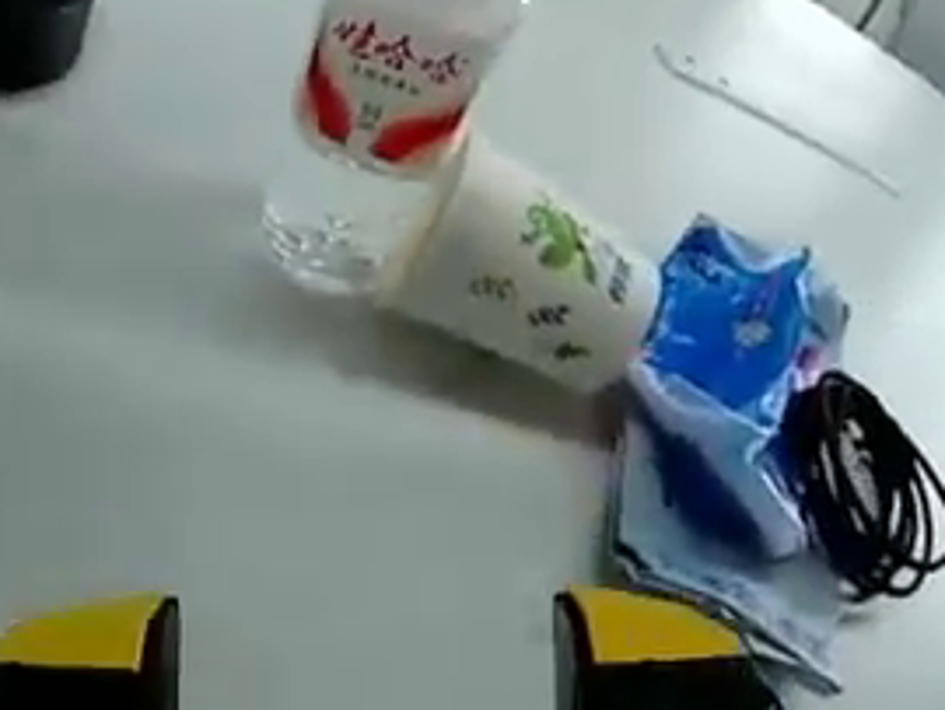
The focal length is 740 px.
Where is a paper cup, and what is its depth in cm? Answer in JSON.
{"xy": [505, 267], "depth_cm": 21.6}
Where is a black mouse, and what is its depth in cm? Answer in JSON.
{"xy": [22, 12], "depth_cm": 25.9}
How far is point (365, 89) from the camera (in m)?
0.193
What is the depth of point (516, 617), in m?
0.198
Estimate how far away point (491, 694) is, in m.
0.180
